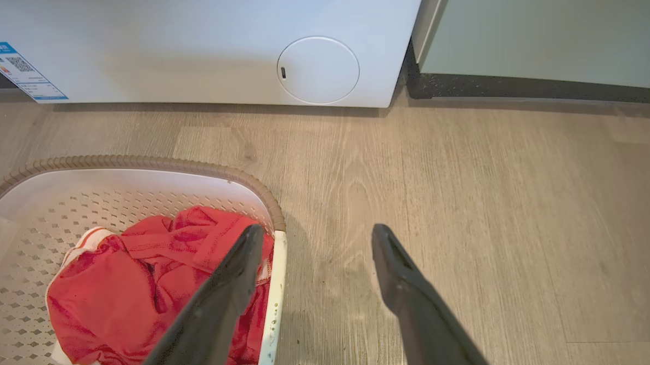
In the actual world, point <594, 67> is how far from point <68, 210>?
Answer:
684mm.
Which is the far one, point <68, 210> or point <207, 53>?
Answer:
Point <207, 53>.
what is distance of point <522, 321> to the camera
Answer:
327mm.
What is the distance between the camera and point <594, 67>?
Answer:
370mm.
Depth to point <243, 281>, please.
Answer:
85mm.
Camera-wise, point <310, 81> or point <171, 343>, which is closer?
Answer:
Point <171, 343>.
Quick check: how far is point <522, 321> from point <243, 281>?
Answer:
385mm.
